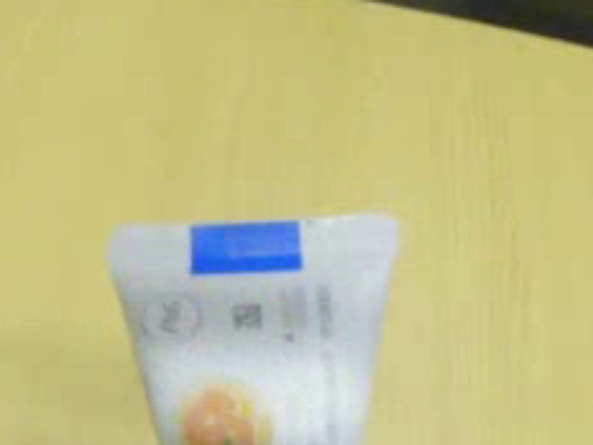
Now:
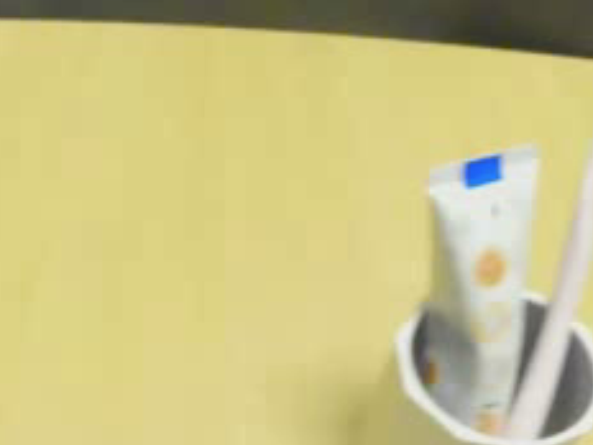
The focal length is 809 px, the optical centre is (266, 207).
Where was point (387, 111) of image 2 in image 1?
[414, 108]
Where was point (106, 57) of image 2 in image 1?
[96, 15]
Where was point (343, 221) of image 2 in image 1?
hidden
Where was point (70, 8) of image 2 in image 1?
out of view
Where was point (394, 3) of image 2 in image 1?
out of view
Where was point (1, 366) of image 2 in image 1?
out of view
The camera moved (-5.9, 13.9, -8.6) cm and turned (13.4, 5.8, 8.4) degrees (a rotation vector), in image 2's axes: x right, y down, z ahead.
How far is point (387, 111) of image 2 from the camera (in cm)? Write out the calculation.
Match in image 1: (414, 108)
Lens distortion: too large to triangulate
Depth by eye ≈ 61.3 cm
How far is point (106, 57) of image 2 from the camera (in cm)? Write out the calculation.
Match in image 1: (96, 15)
Lens distortion: too large to triangulate
Depth by eye ≈ 65.1 cm
